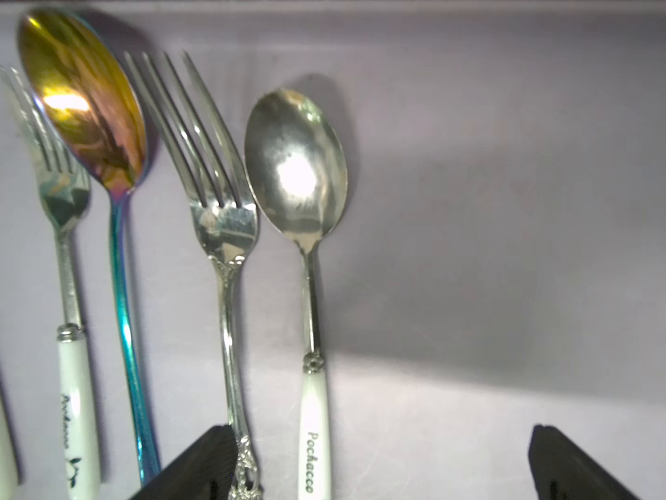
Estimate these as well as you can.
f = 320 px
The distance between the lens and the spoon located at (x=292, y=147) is 10.4cm.
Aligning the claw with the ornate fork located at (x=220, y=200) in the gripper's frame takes 6.4cm left and 5.3cm up.
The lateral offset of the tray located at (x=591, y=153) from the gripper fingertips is 7.3cm right.
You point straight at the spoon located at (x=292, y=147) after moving 3.0cm left and 7.3cm up.
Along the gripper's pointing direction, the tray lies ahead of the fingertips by 5.2cm.
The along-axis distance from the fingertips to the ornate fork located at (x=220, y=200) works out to 5.9cm.
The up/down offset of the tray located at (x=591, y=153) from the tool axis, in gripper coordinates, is 7.1cm up.
